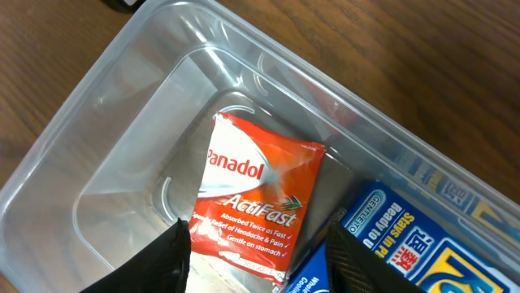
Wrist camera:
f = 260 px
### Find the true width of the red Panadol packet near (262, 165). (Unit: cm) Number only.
6.3

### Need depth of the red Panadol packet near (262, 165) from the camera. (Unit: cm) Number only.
15.6

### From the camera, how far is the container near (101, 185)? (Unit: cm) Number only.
15.7

